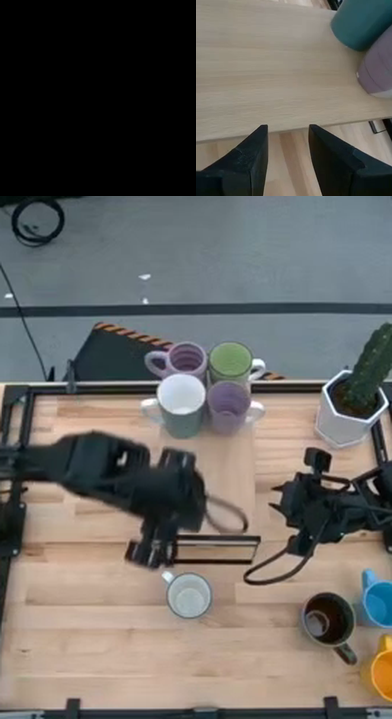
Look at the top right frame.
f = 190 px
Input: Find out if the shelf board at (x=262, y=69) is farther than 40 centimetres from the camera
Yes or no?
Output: no
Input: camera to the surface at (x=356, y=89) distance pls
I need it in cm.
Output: It's about 27.7 centimetres away.
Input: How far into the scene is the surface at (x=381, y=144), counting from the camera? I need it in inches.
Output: That's 17.6 inches.
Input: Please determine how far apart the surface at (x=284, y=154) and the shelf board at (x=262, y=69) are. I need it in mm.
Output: 181 millimetres or so.
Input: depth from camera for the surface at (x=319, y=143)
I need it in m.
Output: Roughly 0.089 metres.
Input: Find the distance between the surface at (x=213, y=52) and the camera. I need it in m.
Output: The surface at (x=213, y=52) sits about 0.203 metres away.
